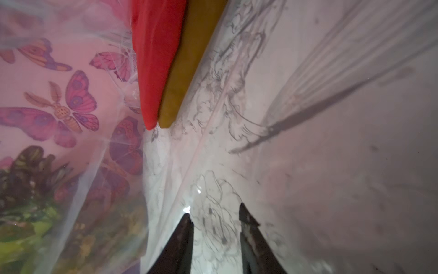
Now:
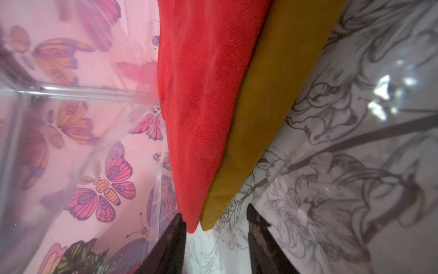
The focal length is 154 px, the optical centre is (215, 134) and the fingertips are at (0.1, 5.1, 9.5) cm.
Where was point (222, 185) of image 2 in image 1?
[177, 77]
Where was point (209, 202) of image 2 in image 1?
[166, 97]
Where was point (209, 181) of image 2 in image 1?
[166, 71]
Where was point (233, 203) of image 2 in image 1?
[186, 102]
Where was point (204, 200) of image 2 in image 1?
[161, 95]
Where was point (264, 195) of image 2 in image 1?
[205, 85]
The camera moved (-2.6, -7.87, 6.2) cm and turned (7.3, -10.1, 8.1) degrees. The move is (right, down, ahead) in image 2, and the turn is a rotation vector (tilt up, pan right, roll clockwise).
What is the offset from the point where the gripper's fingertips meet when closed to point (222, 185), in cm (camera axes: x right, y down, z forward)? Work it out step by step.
Match in image 1: (177, 77)
Lens distortion: small, but non-square pixels can throw off triangulation
Depth by eye: about 13.8 cm
Right of the camera: about 0.6 cm
Down from the camera: about 4.3 cm
From the fingertips = (right, down, depth) - fingertips = (0.6, 4.3, 13.8) - (0.1, 5.1, 9.5) = (0.5, -0.8, 4.3) cm
Between the fingers? no
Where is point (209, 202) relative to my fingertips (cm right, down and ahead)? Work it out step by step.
Match in image 1: (166, 97)
Lens distortion: small, but non-square pixels can throw off triangulation
Depth by eye: about 15.6 cm
Right of the camera: about -0.6 cm
Down from the camera: about 6.5 cm
From the fingertips = (right, down, depth) - fingertips = (-0.6, 6.5, 15.6) - (0.1, 5.1, 9.5) = (-0.7, 1.4, 6.1) cm
Between the fingers? no
